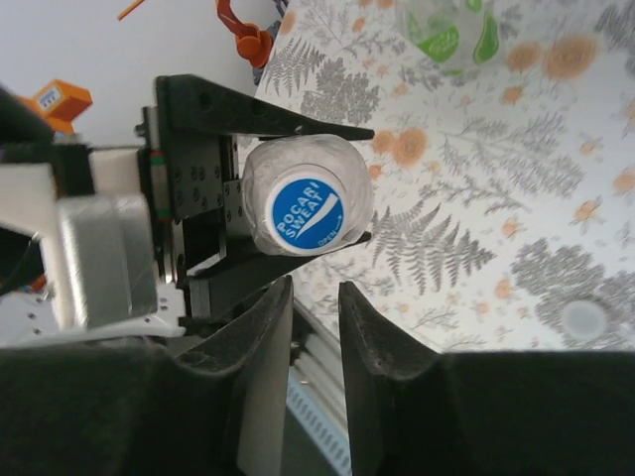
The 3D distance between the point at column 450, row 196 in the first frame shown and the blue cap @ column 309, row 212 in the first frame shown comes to 32.4 centimetres.
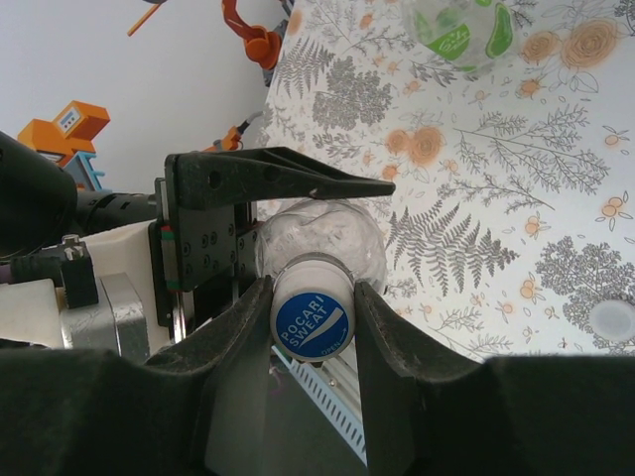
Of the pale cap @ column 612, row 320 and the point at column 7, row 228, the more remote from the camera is the pale cap @ column 612, row 320.
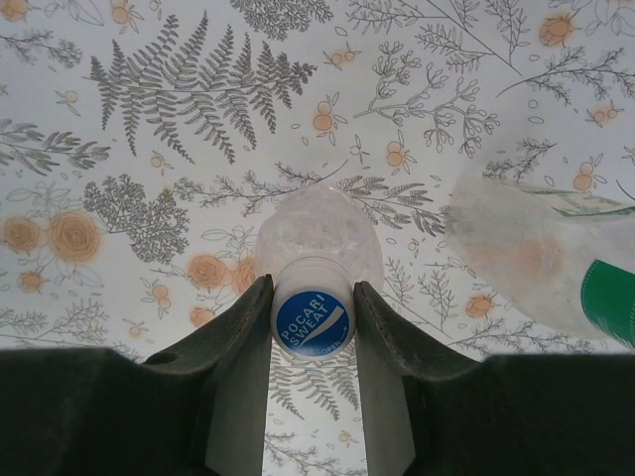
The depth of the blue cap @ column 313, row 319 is 13.0 centimetres.
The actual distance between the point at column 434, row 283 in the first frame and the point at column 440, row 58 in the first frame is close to 22.7 centimetres.
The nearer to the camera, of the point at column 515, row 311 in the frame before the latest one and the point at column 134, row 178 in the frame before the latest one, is the point at column 515, row 311 in the frame before the latest one.
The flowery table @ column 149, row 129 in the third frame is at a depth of 28.1 centimetres.
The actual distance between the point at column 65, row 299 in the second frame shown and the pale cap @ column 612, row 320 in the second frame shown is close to 37.1 centimetres.
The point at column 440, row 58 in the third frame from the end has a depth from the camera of 37.2 centimetres.
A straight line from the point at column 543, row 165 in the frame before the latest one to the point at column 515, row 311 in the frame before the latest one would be 13.9 centimetres long.
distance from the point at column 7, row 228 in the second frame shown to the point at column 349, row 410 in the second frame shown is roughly 45.5 centimetres
